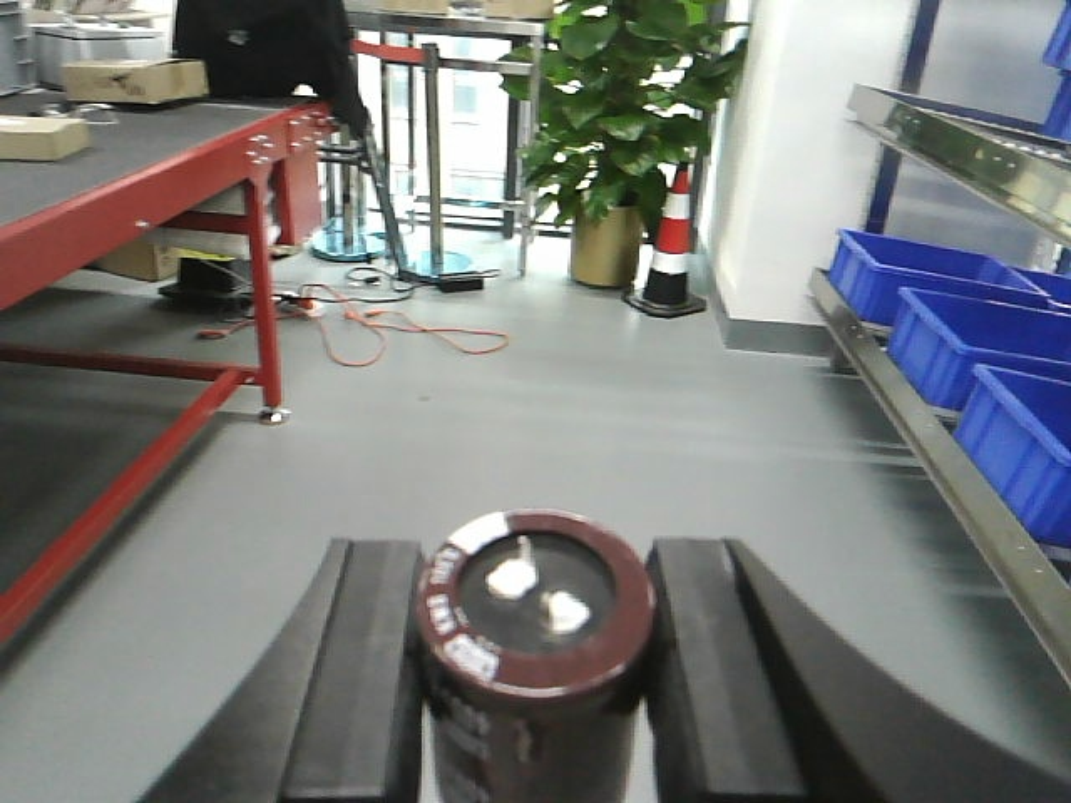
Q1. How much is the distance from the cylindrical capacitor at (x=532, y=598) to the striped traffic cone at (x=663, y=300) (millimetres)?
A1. 2838

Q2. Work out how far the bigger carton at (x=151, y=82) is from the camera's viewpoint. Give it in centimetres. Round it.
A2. 196

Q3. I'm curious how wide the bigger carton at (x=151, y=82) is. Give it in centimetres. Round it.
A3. 9

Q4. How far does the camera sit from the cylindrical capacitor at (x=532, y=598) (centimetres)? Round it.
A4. 10

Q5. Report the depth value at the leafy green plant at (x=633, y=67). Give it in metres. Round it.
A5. 2.72

